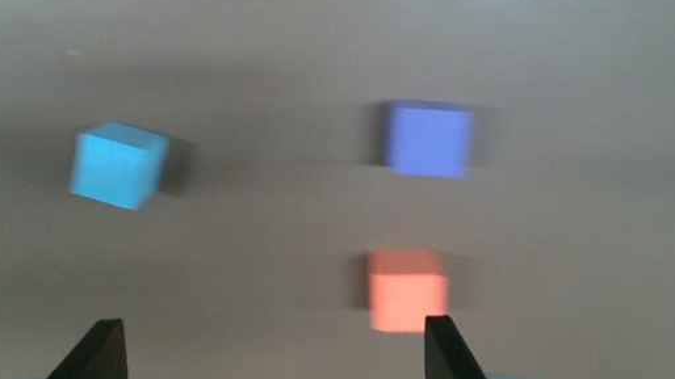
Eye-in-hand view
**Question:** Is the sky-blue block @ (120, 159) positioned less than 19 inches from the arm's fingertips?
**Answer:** Yes

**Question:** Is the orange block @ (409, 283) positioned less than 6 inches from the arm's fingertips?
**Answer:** No

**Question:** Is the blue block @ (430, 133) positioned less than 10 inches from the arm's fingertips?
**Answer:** No

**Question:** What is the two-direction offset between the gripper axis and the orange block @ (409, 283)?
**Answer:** Right by 4.3 inches, down by 4.5 inches

